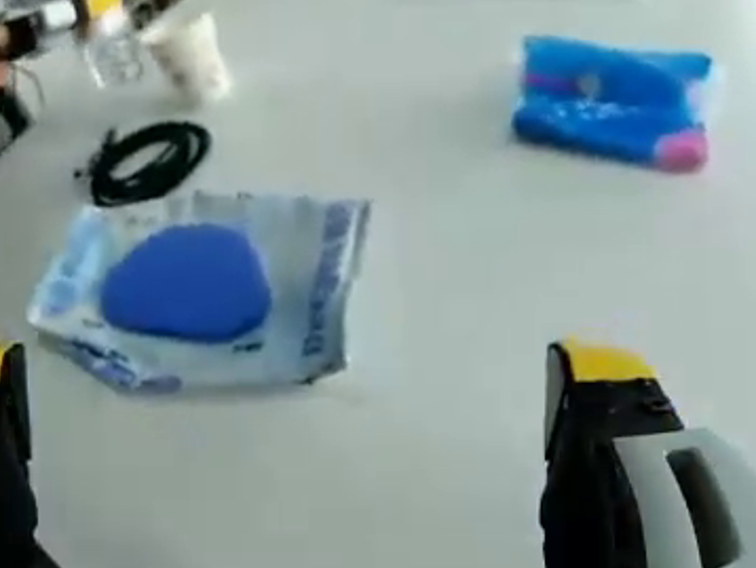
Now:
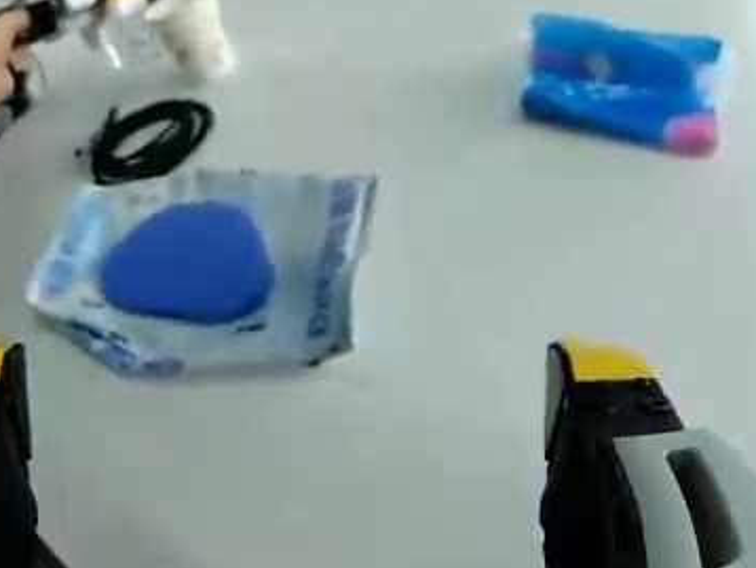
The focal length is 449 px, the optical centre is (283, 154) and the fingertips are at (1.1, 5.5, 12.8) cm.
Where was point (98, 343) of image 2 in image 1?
[98, 361]
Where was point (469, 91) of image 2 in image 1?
[463, 113]
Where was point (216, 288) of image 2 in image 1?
[213, 308]
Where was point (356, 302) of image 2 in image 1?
[349, 324]
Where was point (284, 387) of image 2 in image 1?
[280, 404]
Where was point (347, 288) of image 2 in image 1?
[340, 310]
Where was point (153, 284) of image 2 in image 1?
[150, 303]
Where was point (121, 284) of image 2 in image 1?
[120, 303]
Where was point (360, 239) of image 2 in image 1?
[353, 262]
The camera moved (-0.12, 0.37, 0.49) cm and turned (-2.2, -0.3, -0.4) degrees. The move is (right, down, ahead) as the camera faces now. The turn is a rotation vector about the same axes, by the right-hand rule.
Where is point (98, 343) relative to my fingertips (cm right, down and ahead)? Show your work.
In image 1: (98, 361)
Lens distortion: too large to triangulate
Depth ≈ 21.2 cm
Right of the camera ≈ -10.0 cm
Down from the camera ≈ 10.2 cm
From the fingertips = (right, down, depth) - fingertips = (-10.0, 10.2, 21.2) - (1.1, 5.5, 12.8) = (-11.1, 4.7, 8.4) cm
Between the fingers? no
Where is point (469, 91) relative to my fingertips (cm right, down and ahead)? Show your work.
In image 1: (463, 113)
Lens distortion: small
Corrected for the turn = (463, 113) rotated by (2.2, 0.3, 0.4) degrees = (467, 97)
Disparity in y = 97 - 91 = 6 px, too small to triangulate
Depth ≈ 27.8 cm
Right of the camera ≈ 12.4 cm
Down from the camera ≈ -4.2 cm
From the fingertips = (right, down, depth) - fingertips = (12.4, -4.2, 27.8) - (1.1, 5.5, 12.8) = (11.3, -9.7, 15.0) cm
Between the fingers? no
